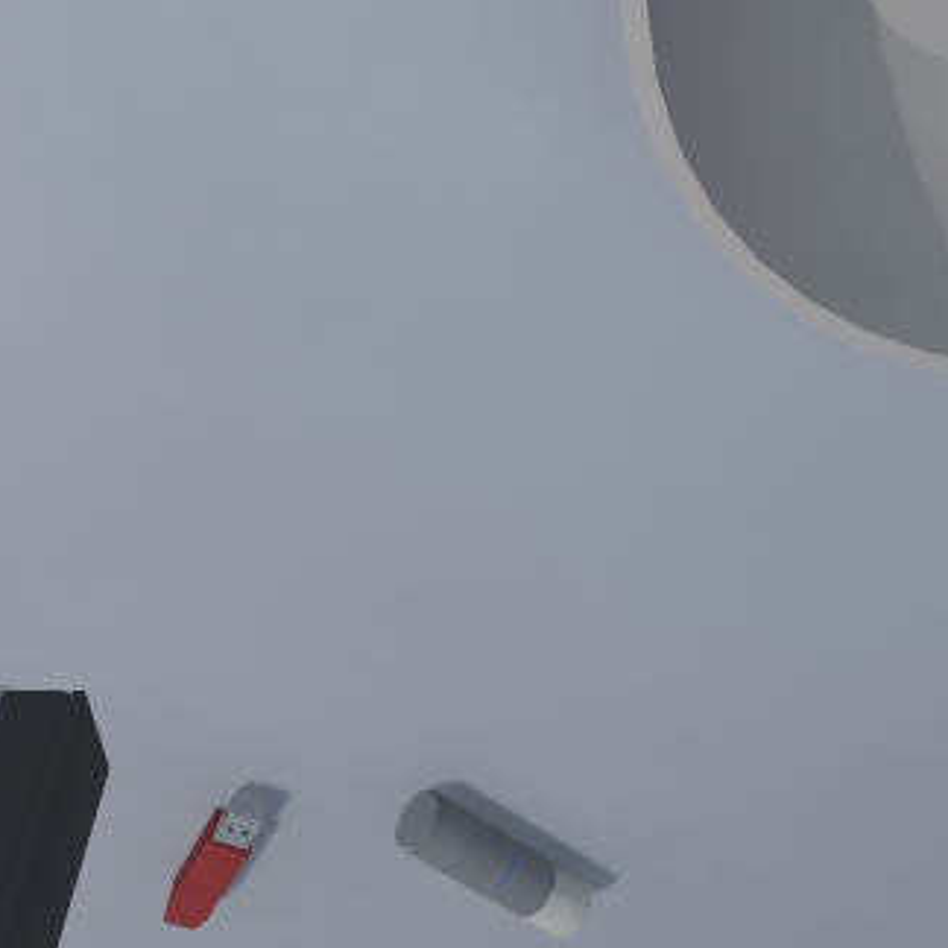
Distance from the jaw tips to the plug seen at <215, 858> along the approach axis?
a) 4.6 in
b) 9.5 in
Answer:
a) 4.6 in
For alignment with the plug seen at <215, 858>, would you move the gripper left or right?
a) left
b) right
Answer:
a) left
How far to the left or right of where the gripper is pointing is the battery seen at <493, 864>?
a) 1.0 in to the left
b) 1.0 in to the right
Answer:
a) 1.0 in to the left
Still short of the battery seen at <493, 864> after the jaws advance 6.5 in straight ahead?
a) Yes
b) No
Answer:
b) No
